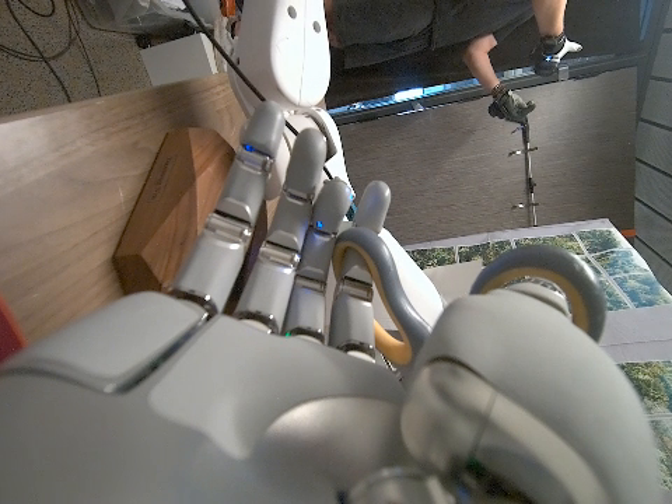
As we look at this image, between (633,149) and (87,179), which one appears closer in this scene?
(87,179)

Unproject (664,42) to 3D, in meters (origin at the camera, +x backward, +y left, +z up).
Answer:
(-1.488, -1.636, 0.961)

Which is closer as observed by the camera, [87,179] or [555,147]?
[87,179]

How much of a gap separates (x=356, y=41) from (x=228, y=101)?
1358 millimetres

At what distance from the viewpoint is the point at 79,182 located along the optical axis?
20.3 centimetres

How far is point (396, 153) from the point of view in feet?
6.253

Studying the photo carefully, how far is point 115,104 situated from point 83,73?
4.164ft

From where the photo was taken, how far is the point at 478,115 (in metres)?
1.769

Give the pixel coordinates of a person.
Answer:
(486, 60)

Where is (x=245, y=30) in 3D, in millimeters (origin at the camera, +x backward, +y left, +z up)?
(-289, 79, 183)

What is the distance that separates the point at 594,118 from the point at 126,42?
2.314 meters

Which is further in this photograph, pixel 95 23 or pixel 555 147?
pixel 555 147

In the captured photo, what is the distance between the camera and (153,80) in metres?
1.445

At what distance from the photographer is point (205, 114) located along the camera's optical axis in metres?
0.338

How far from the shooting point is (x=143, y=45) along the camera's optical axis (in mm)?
1415

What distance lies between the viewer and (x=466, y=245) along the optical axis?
117.0 centimetres

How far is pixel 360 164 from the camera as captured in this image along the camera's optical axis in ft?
6.453

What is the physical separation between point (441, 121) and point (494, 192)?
20.27 inches
